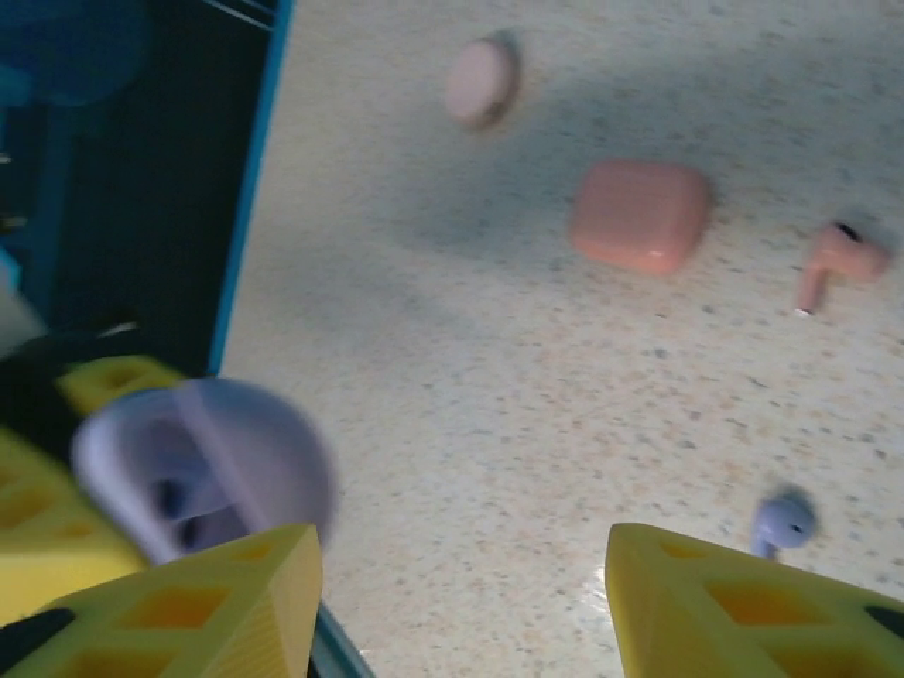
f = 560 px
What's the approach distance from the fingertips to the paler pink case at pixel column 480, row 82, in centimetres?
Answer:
27 centimetres.
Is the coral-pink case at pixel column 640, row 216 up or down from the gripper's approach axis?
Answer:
Go up.
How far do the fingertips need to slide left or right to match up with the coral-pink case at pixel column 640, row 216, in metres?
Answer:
0.07 metres to the right.
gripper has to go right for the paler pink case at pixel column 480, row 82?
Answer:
Yes.
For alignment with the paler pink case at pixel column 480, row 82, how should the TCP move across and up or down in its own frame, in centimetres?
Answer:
1 centimetre to the right; 7 centimetres up.
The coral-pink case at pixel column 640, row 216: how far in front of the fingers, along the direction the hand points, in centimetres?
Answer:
15 centimetres.
